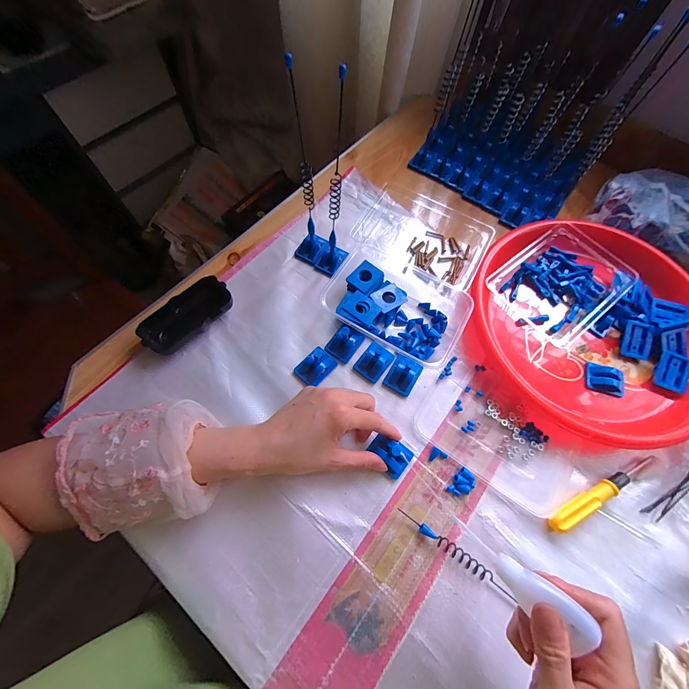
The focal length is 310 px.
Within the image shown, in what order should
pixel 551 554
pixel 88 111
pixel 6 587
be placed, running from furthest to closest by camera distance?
pixel 88 111 > pixel 551 554 > pixel 6 587

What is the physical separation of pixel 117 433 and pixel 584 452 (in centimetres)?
47.3

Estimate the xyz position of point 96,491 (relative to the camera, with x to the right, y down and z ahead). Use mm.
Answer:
(-201, 119, 255)

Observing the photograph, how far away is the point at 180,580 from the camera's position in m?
0.290

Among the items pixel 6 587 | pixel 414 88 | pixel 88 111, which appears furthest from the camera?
pixel 88 111

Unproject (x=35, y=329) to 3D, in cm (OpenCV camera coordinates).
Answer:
(-86.4, -4.1, 87.9)

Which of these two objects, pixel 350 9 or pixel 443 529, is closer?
pixel 443 529

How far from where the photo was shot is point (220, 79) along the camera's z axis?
2.966 feet

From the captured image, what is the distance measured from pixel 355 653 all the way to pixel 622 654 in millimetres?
199

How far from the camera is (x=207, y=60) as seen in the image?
877mm

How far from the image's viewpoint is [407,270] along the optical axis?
0.443m

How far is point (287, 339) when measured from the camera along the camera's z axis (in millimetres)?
392

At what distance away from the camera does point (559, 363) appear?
1.287ft

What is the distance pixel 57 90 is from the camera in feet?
2.262

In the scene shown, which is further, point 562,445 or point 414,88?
point 414,88

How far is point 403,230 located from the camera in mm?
471

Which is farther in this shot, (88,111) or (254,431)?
(88,111)

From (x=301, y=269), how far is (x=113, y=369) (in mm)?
258

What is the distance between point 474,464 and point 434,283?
23.8cm

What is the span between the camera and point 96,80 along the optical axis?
729 millimetres

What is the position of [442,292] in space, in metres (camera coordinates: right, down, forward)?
(0.135, -0.072, 0.435)

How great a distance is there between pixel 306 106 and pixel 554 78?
0.533 meters

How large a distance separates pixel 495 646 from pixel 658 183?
61.7 centimetres
